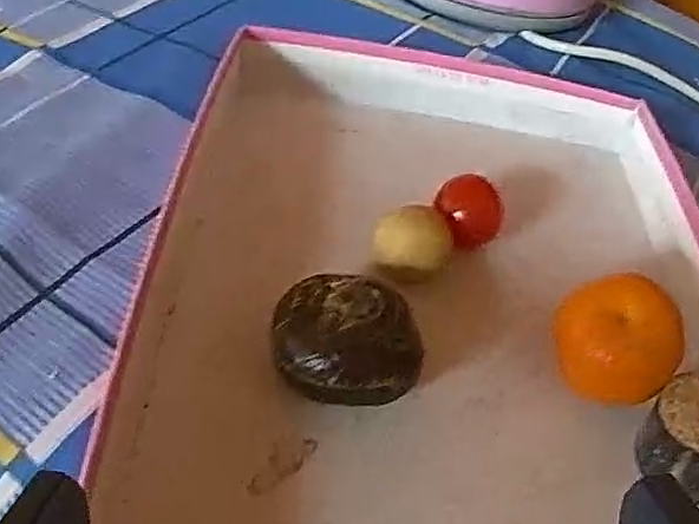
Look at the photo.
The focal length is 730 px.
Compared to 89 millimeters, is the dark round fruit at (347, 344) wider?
nope
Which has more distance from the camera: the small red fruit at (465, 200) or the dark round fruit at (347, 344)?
the small red fruit
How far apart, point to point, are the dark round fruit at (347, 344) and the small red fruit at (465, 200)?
roughly 0.084 meters
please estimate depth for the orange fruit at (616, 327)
roughly 0.204 meters
